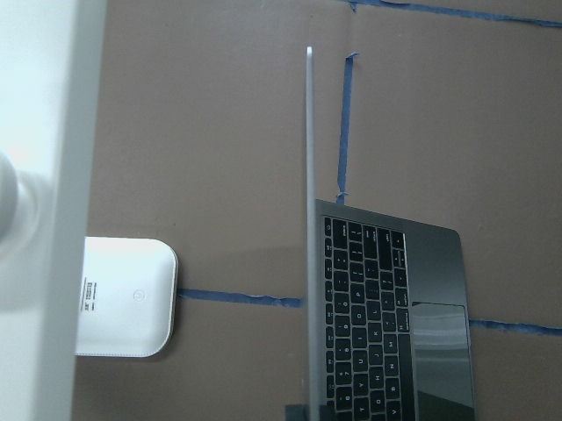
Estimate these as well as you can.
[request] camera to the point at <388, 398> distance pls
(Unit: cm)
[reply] 38.9
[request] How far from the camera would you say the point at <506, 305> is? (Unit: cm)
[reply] 44.7
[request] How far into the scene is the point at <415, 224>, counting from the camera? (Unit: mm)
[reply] 456
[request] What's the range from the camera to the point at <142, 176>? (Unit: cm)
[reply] 47.2
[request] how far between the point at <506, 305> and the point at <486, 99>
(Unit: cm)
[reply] 25.1
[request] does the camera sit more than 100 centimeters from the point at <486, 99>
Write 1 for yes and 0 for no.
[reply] 0
